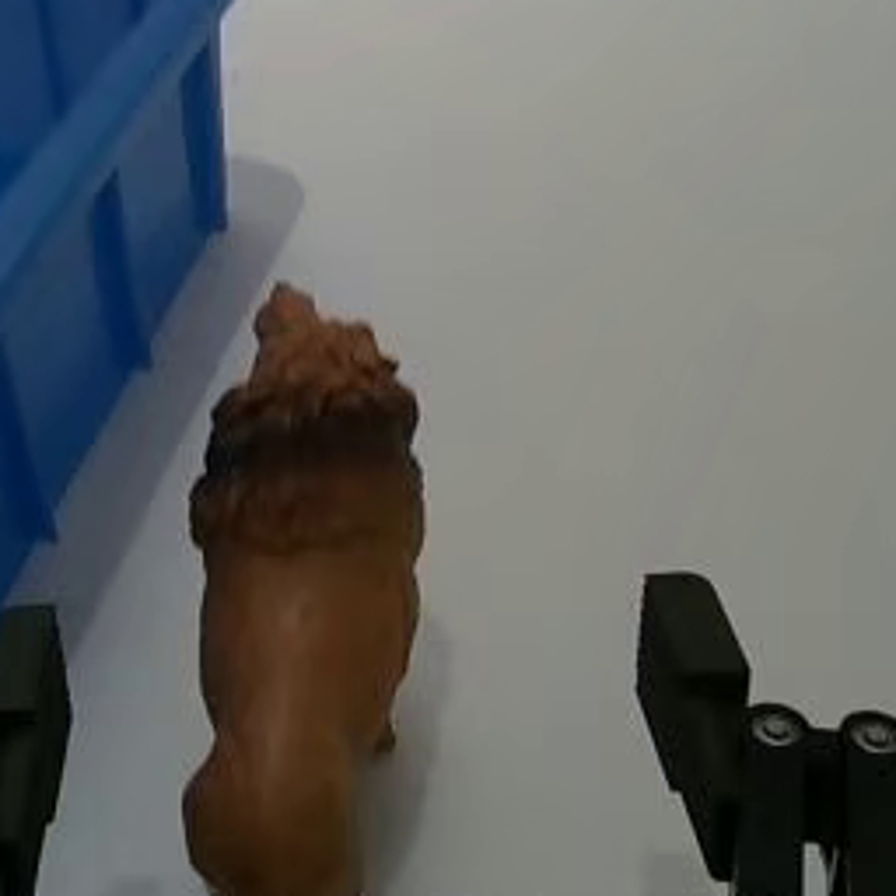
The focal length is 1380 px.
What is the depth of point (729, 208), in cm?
33.0
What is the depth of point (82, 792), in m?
0.22
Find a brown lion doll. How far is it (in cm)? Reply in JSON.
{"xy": [306, 575], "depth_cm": 18.8}
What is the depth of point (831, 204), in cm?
33.0
